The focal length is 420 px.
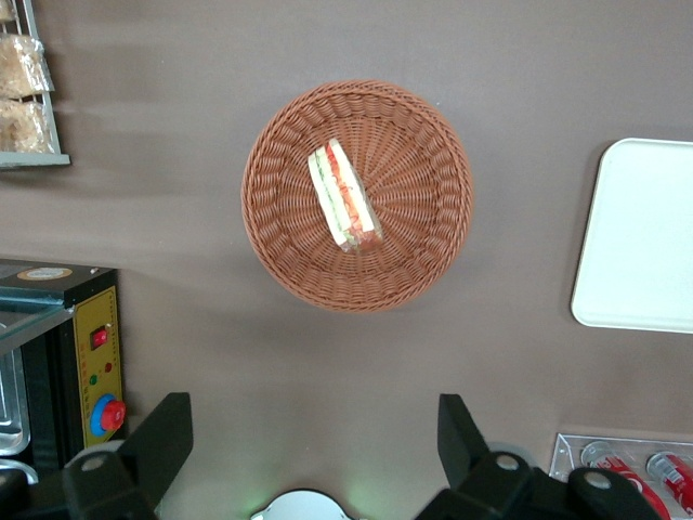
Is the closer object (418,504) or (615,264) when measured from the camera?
(615,264)

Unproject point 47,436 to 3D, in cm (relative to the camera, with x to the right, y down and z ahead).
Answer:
(-39.5, 22.3, 54.6)

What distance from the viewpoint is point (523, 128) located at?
0.558 metres

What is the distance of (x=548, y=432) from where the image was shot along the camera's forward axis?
0.666 m

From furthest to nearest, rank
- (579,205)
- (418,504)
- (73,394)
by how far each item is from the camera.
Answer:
(418,504), (579,205), (73,394)

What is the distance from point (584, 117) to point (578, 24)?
0.372 ft

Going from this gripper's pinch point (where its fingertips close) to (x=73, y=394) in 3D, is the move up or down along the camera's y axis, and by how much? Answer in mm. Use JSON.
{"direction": "down", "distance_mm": 114}

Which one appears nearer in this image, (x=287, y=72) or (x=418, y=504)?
(x=287, y=72)

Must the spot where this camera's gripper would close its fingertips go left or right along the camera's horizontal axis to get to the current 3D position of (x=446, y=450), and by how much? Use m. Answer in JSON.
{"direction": "right", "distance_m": 0.043}

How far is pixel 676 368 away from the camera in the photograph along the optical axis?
633mm

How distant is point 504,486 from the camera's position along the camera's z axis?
3.74 inches

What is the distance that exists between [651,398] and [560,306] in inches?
8.53

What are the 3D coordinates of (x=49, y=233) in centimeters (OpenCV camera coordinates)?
(-44.0, -4.7, 61.1)

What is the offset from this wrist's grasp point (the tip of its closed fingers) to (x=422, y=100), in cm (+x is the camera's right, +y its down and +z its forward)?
(10.0, -24.9, 33.5)

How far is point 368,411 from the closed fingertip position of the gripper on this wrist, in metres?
0.535

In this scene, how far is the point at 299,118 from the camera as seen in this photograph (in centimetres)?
52.4

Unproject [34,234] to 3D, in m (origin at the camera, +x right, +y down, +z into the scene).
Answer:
(-0.463, -0.046, 0.612)

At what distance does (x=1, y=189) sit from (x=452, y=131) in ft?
2.066

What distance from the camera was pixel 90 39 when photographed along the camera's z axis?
0.547 m

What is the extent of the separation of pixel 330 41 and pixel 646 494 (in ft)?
2.383

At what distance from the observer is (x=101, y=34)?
1.790ft

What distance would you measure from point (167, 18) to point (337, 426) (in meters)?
0.631

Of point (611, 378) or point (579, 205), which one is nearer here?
point (579, 205)

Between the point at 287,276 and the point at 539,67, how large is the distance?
0.428 meters

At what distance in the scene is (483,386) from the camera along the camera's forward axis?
0.650 meters

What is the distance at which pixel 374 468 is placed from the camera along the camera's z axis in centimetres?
69.1

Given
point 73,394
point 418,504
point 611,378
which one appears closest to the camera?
point 73,394
